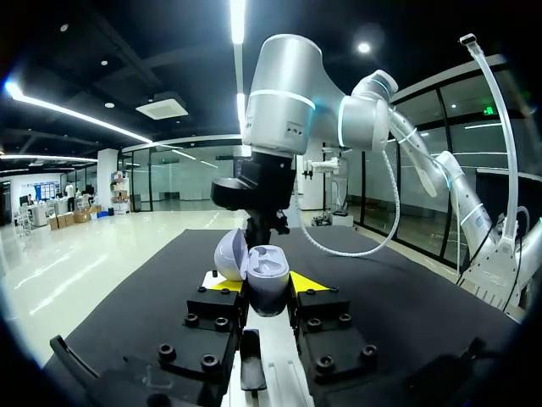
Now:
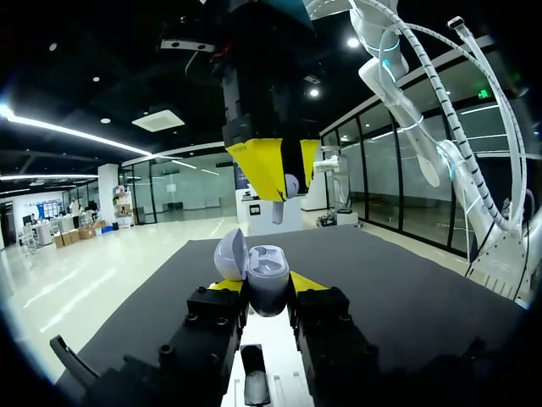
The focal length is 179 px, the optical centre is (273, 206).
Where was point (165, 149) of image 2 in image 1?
[166, 138]
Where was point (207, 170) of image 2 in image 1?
[206, 162]
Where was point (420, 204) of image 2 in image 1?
[416, 213]
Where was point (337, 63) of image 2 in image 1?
[348, 66]
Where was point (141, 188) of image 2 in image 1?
[140, 175]
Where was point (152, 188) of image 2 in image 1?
[151, 176]
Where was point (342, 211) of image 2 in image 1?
[338, 213]
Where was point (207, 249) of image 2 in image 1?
[202, 240]
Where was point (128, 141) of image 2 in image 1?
[130, 127]
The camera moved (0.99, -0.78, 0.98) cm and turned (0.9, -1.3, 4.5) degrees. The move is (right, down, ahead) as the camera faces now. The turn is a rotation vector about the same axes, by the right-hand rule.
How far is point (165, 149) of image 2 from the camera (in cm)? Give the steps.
In image 1: (166, 138)
Lens distortion: too large to triangulate
Estimated depth ≈ 450.9 cm
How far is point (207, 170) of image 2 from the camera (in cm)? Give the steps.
In image 1: (206, 162)
Lens distortion: small
Corrected for the turn = (206, 162) rotated by (-0.9, 1.3, -4.5) degrees = (208, 170)
Parallax in x = 208 - 207 = 1 px, too small to triangulate
Estimated depth ≈ 481.6 cm
